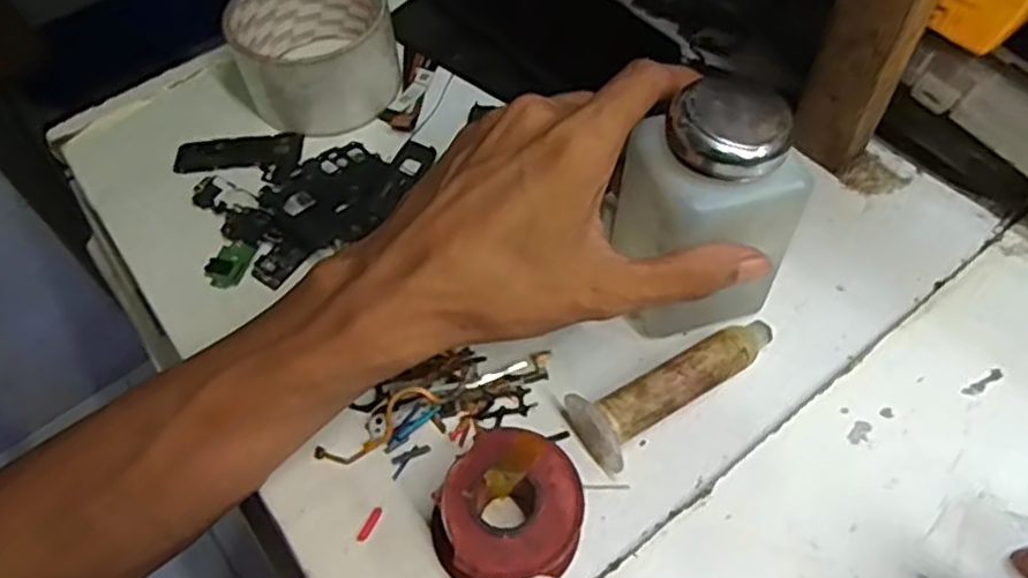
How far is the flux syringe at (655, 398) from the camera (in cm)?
29.0
